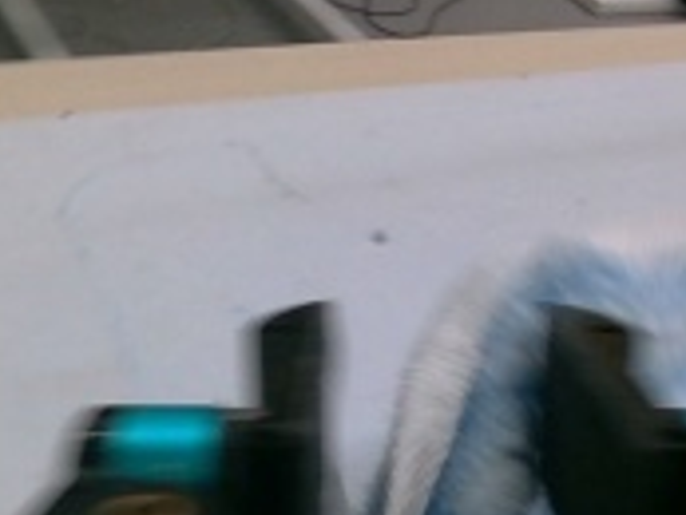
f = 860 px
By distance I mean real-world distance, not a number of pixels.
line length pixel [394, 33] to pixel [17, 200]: 1768 mm
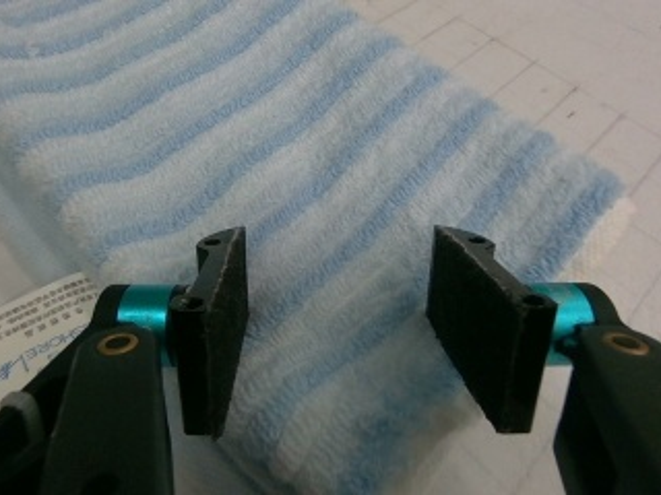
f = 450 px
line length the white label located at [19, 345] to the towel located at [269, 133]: 95 mm
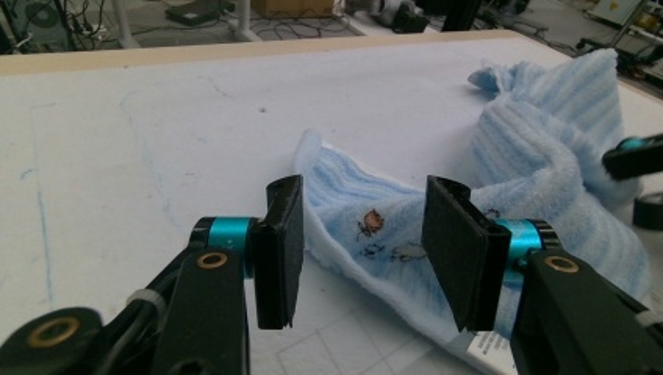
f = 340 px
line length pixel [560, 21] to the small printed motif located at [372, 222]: 4423 mm
